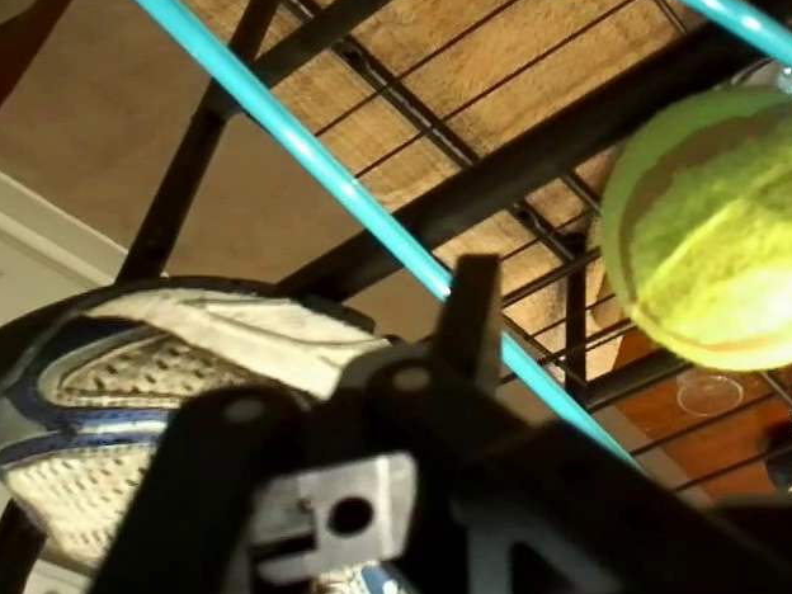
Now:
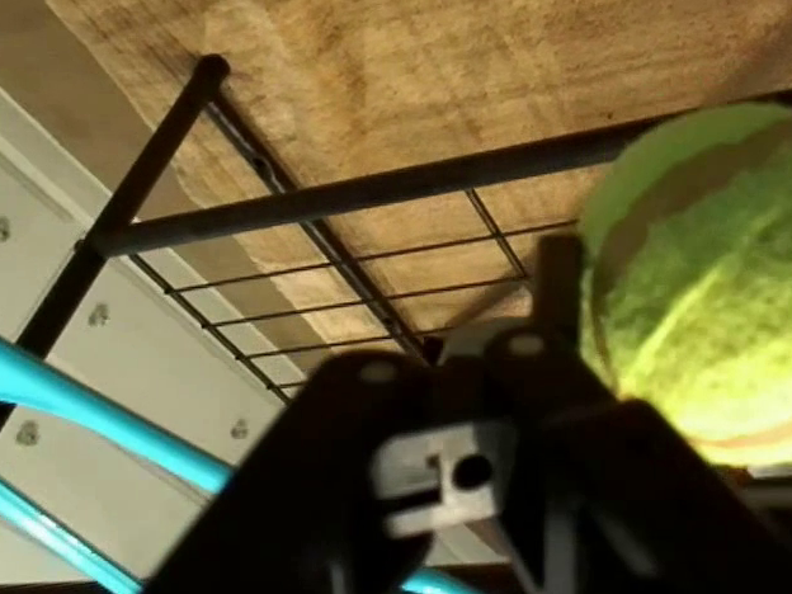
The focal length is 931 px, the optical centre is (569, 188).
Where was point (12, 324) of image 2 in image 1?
hidden
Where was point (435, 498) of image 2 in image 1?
on the gripper
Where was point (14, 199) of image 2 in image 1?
hidden
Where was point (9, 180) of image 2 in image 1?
hidden
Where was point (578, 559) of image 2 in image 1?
on the gripper
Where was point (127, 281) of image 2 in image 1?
hidden
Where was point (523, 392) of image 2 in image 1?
on the gripper
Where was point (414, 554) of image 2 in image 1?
on the gripper
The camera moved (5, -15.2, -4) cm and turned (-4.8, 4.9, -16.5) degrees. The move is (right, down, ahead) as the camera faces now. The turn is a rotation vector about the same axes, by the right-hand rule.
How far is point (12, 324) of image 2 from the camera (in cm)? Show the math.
Match in image 1: hidden, so can't triangulate
Depth ≈ 172.6 cm
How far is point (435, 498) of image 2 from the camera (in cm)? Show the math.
Match in image 1: it moves with the camera, so can't triangulate
Depth ≈ 11.7 cm
